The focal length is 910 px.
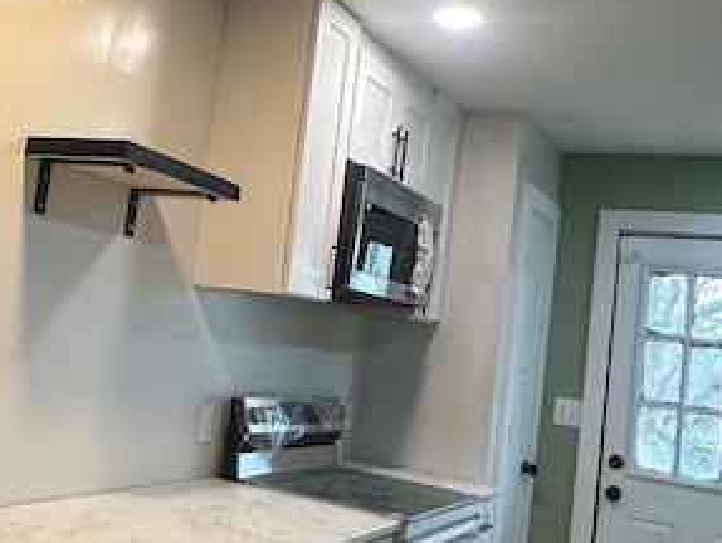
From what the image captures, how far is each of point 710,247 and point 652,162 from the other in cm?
46

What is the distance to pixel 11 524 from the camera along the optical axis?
1844 mm

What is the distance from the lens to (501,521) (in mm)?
3816

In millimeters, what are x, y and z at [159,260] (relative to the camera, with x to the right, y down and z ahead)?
(-561, -32, 2462)

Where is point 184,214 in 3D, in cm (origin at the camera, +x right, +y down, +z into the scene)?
(-51, -16, 255)

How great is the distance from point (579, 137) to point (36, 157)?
2683 mm

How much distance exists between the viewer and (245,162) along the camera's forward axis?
103 inches

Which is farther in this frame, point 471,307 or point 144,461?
point 471,307

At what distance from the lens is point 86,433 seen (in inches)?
87.7

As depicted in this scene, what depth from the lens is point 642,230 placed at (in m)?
4.24

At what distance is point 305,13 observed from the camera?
2.57 meters

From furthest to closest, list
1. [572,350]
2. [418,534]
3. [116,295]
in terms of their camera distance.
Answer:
[572,350] > [418,534] > [116,295]

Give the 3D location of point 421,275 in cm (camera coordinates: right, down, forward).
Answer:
(20, 1, 326)

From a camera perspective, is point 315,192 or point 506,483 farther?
point 506,483

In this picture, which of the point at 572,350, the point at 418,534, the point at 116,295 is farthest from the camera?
the point at 572,350

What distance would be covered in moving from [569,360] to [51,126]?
290 cm

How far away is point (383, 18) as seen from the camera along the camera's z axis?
275 centimetres

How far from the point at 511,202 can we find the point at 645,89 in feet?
2.23

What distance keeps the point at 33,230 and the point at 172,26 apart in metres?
0.78

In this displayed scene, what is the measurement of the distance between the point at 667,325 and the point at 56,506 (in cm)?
297

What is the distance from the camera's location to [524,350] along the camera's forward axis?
13.1 ft

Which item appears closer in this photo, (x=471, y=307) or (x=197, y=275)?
(x=197, y=275)

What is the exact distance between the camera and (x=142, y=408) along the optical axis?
2.43 metres
